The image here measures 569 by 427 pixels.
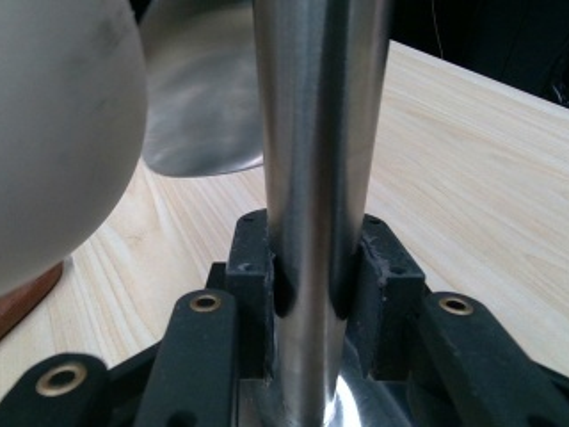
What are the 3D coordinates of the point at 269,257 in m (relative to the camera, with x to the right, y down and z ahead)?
(-0.003, 0.009, 0.077)

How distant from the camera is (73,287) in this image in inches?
7.92

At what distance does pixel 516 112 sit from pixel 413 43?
1078 millimetres

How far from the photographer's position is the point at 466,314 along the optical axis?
67 mm

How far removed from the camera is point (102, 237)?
0.750 feet

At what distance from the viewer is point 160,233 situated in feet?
0.752

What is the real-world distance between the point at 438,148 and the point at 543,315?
144 mm

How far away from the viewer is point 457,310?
68 millimetres

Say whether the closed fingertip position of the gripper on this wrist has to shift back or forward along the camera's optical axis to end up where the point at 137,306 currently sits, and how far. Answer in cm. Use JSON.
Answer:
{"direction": "forward", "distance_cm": 7.9}

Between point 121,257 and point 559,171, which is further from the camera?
point 559,171

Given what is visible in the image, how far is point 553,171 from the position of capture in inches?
10.69

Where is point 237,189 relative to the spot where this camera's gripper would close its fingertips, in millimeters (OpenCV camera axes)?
(-36, -23, 146)

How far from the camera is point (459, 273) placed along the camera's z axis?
208 mm

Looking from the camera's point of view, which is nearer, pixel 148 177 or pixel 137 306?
pixel 137 306

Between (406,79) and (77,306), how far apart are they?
1.139ft

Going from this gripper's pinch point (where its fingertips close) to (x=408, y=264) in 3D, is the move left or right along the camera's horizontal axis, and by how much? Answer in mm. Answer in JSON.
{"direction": "right", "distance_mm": 19}

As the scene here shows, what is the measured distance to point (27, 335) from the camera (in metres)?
0.181

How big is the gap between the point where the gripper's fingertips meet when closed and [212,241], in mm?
122

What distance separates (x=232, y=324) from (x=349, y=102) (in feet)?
0.126

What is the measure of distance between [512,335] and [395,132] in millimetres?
179

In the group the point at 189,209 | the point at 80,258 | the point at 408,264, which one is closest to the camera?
the point at 408,264

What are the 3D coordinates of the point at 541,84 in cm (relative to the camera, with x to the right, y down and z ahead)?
(70.3, -35.4, 108.0)

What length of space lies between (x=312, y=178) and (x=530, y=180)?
0.260 metres

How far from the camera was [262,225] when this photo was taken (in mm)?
92

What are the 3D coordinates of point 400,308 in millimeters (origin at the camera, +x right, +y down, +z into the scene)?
(21, 18, 72)

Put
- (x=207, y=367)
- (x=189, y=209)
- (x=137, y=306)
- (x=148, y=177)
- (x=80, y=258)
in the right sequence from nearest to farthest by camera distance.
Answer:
1. (x=207, y=367)
2. (x=137, y=306)
3. (x=80, y=258)
4. (x=189, y=209)
5. (x=148, y=177)

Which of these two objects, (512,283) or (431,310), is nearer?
(431,310)
